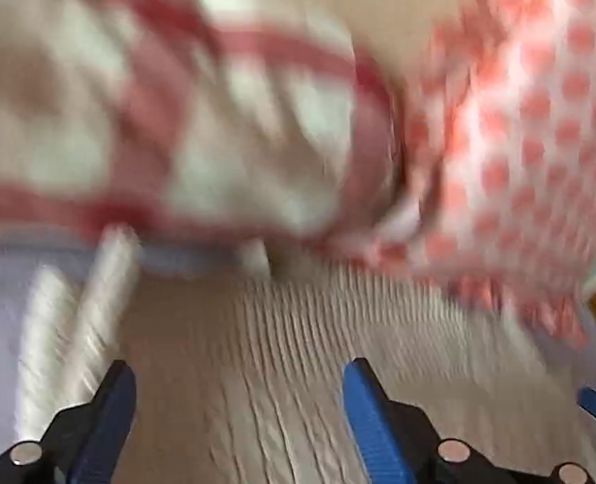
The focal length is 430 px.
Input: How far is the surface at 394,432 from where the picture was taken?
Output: 8.4 cm
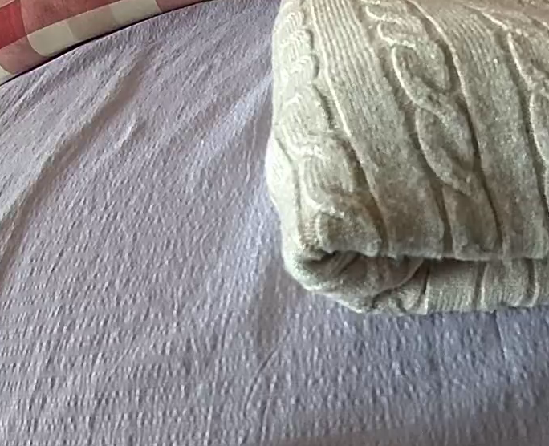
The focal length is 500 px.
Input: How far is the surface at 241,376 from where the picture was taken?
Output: 12.4 cm
